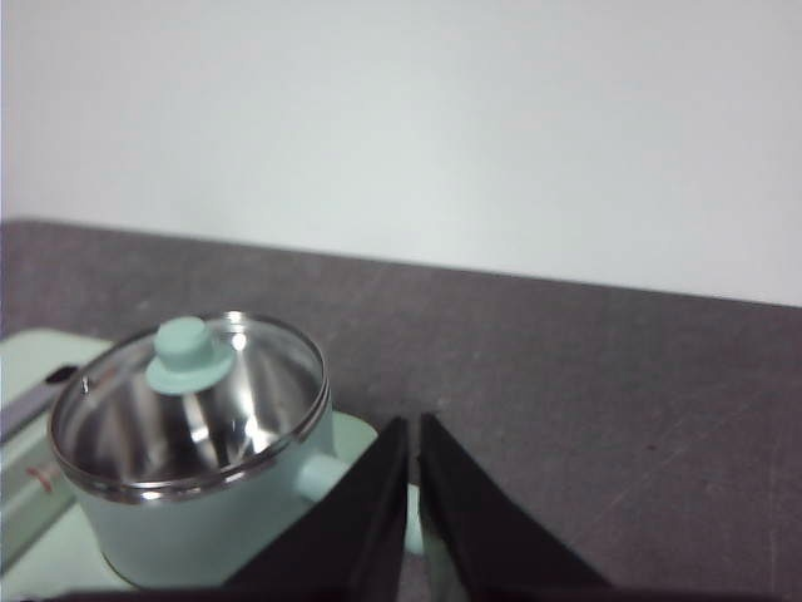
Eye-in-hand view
Where does the lid located at <188, 406> sit laterally compared with the fingertips? Tell me briefly.
=> Roughly 14.5cm left.
What's the remaining forward stroke to the lid located at <188, 406>? Tell me briefly.
=> Around 21.5cm forward.
